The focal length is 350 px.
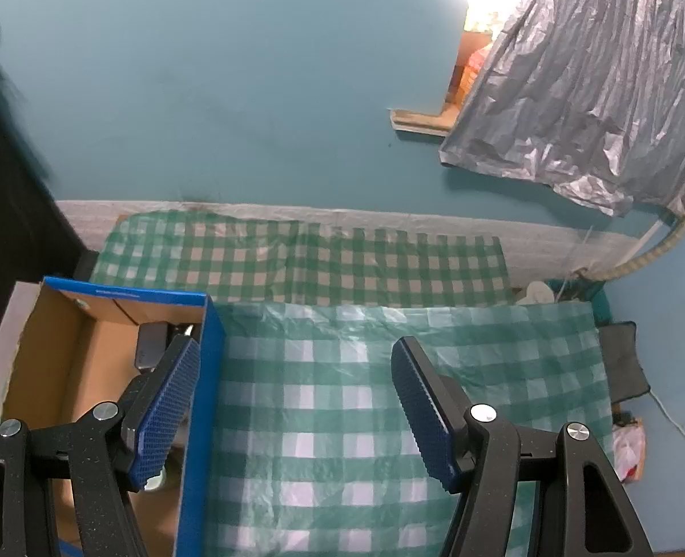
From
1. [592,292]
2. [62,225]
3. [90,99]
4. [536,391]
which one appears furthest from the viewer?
[592,292]

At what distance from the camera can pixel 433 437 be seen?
0.082m

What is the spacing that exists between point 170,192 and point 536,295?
1179 mm

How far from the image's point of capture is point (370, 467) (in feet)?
1.219

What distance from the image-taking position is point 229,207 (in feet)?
3.000

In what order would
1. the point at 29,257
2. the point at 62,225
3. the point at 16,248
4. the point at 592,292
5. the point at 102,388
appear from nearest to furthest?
1. the point at 102,388
2. the point at 16,248
3. the point at 29,257
4. the point at 62,225
5. the point at 592,292

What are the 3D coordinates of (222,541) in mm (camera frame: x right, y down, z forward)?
(-122, 303, 301)

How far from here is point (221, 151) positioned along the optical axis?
0.749 m

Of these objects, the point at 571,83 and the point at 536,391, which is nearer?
the point at 536,391

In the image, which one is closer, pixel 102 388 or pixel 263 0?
pixel 102 388

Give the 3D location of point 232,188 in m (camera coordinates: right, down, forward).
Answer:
(-0.280, -0.232, 0.854)

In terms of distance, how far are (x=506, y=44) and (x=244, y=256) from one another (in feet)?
2.554

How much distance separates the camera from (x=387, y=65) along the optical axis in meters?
0.572

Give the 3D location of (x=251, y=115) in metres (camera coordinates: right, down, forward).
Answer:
(-0.185, -0.341, 0.665)

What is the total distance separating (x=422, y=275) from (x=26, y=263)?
1.159 meters

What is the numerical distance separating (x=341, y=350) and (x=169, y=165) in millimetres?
658

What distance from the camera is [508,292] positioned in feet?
2.968

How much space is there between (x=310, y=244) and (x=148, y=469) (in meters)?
0.850

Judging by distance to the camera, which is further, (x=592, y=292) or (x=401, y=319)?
(x=592, y=292)

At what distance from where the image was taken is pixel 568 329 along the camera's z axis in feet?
1.588

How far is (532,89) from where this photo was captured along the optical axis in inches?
21.80

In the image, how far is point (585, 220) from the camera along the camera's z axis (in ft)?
3.125

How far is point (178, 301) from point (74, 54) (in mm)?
631
